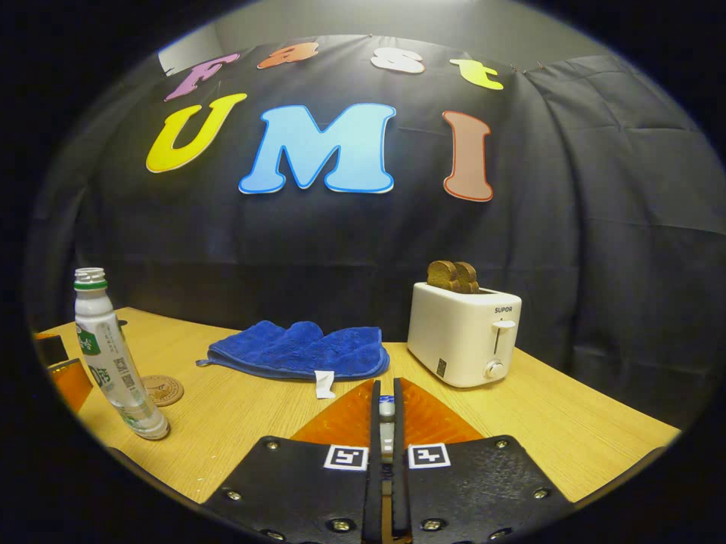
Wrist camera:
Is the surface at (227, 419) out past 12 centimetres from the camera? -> yep
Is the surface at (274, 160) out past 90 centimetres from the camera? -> nope
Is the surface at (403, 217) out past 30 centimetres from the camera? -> yep
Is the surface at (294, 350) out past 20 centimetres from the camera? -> yep
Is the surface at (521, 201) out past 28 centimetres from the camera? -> yep
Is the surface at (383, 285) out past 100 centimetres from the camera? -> nope
